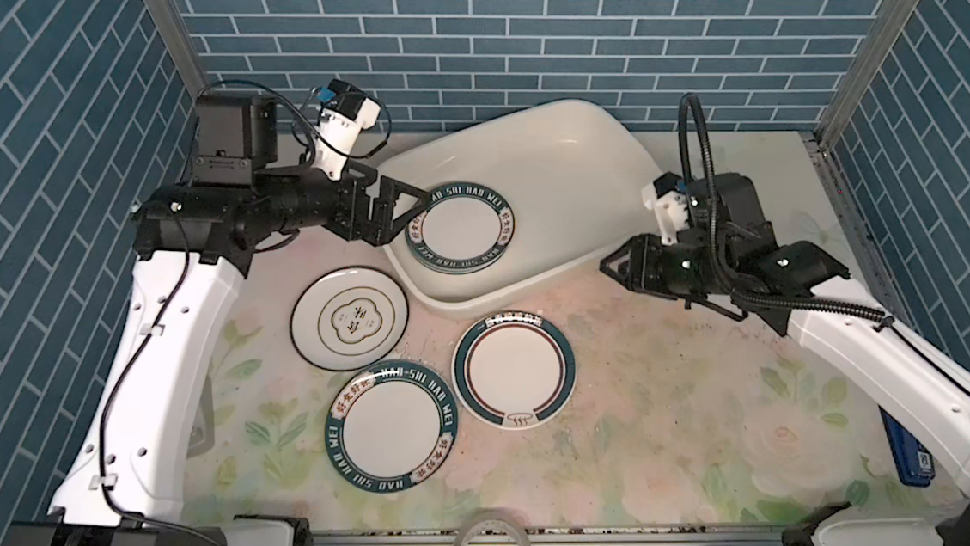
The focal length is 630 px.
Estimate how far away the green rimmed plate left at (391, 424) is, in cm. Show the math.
Endpoints: (345, 379), (437, 470)
Physical span ~ 18.0 cm
Span in the image = sqrt((437 - 345)**2 + (470 - 379)**2) = 129 px
Distance = focal length * physical span / span in the image = 630 * 18.0 / 129 = 87.9 cm
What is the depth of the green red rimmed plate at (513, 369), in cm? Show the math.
Endpoints: (449, 369), (577, 369)
Physical span ~ 18.6 cm
Span in the image = 577 - 449 = 128 px
Distance = focal length * physical span / span in the image = 630 * 18.6 / 128 = 91.5 cm
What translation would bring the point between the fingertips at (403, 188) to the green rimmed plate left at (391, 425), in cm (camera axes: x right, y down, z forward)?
-4.2, 32.3, 16.2
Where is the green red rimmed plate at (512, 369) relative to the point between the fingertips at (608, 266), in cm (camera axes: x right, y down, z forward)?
-12.2, 16.3, 11.3
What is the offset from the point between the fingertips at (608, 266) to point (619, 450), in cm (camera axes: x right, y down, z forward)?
2.4, 25.6, 5.1
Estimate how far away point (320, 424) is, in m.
0.876
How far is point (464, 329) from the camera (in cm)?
95.7
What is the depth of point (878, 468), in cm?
85.0
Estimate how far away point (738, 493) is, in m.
0.827
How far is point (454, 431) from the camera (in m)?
0.860
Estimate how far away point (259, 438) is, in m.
0.868
